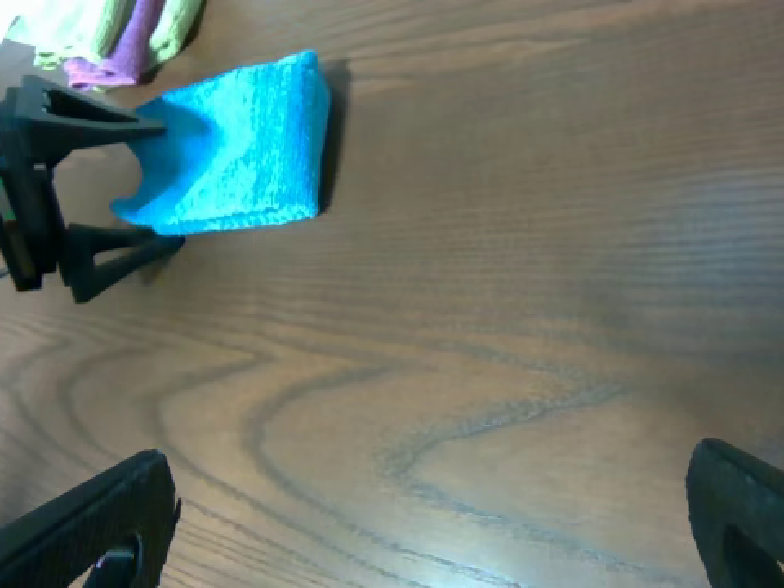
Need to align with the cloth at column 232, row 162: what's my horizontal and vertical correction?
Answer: Left 11.8 cm / up 0.7 cm
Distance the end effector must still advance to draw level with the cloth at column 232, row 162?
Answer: 26.1 cm
